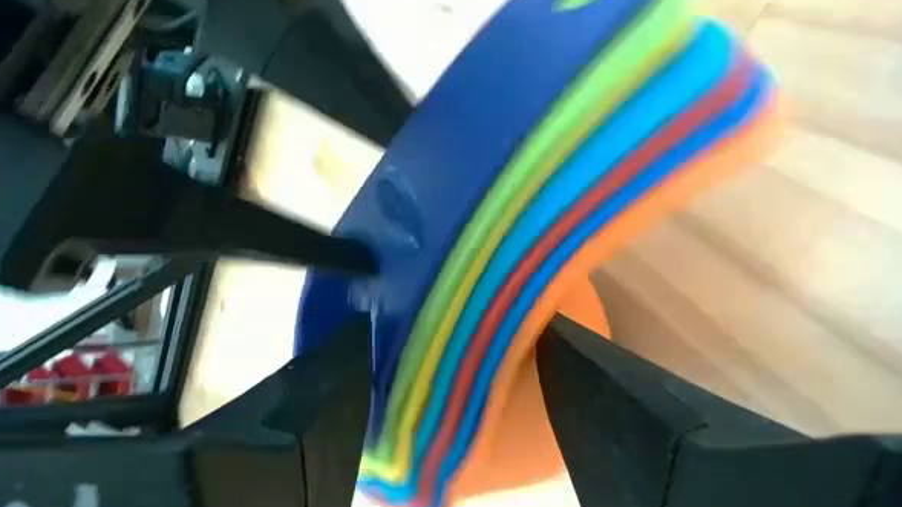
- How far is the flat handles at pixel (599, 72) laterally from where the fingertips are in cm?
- right: 1.9 centimetres
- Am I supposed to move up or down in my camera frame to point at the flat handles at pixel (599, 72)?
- up
